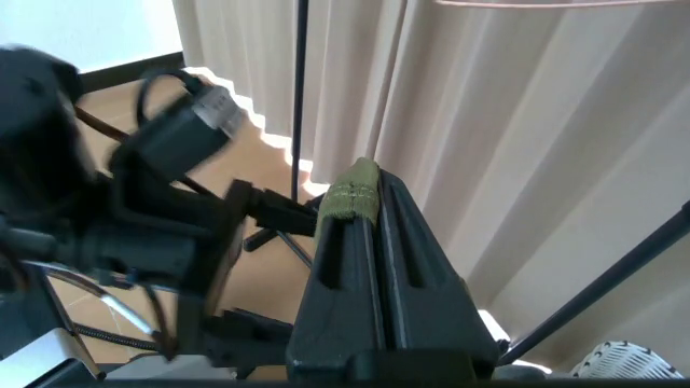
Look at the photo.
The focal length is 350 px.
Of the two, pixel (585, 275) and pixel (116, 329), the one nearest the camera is pixel (585, 275).
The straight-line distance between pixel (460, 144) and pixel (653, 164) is 326 millimetres.
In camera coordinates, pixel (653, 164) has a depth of 548 millimetres.
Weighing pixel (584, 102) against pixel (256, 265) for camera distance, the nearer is pixel (584, 102).
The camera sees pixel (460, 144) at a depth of 772 millimetres.
